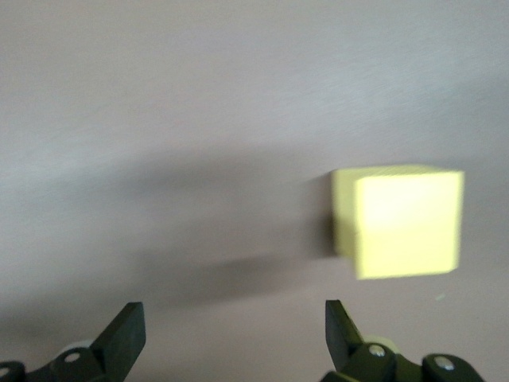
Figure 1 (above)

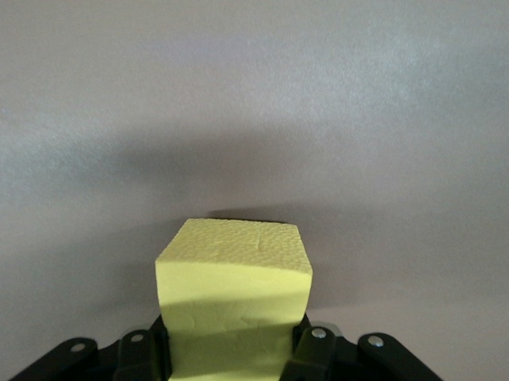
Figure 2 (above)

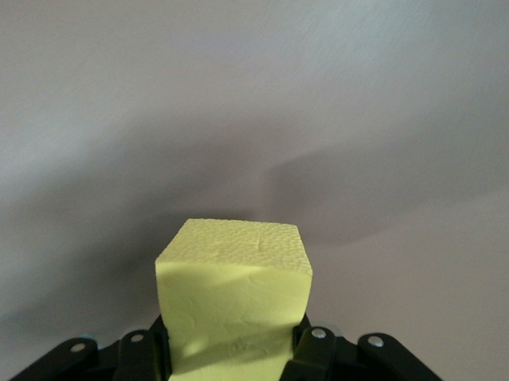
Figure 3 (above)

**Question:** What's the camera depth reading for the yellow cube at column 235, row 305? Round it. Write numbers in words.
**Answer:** eleven centimetres

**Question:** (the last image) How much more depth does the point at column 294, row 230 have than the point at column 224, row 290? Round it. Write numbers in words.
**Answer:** four centimetres

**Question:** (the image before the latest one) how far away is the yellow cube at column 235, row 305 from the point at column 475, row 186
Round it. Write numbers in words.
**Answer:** fifteen centimetres

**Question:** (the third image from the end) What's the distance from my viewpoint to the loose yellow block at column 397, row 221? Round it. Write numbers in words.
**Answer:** eighteen centimetres

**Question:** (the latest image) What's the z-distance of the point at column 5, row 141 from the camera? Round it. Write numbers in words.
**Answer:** twenty-three centimetres

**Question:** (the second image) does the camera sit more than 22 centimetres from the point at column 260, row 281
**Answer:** no

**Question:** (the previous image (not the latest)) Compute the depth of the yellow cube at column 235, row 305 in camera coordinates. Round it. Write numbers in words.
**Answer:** twelve centimetres

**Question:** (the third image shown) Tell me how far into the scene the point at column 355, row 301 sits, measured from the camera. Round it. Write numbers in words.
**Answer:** twenty-seven centimetres

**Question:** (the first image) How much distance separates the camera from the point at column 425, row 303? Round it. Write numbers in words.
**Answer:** twenty-five centimetres

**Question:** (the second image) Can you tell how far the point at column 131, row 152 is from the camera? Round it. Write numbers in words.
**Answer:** seventeen centimetres

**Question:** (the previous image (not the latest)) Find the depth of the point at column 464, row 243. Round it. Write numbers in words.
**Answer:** eighteen centimetres

